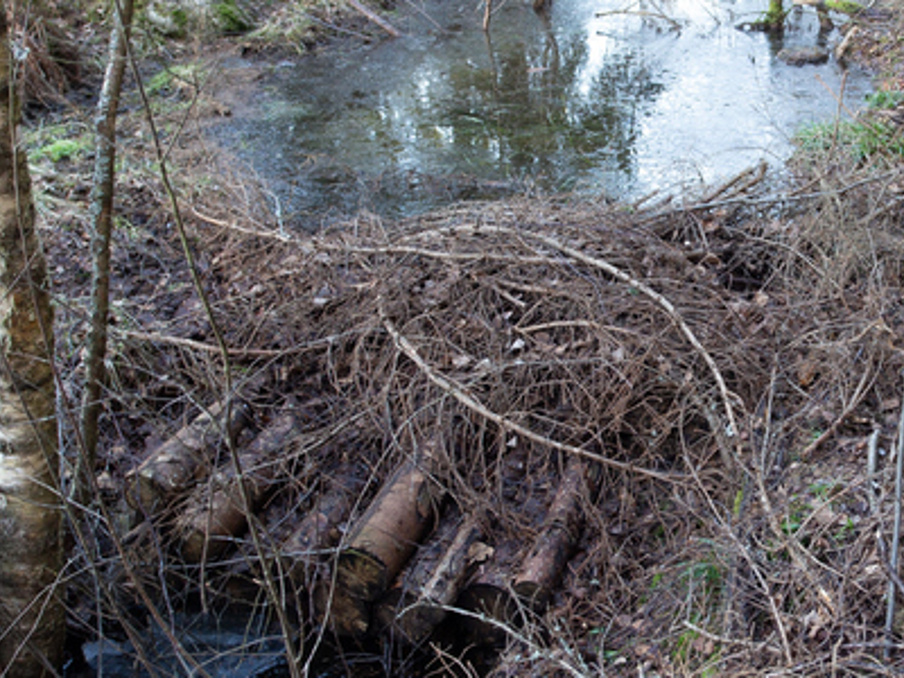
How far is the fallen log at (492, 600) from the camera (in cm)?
382.8
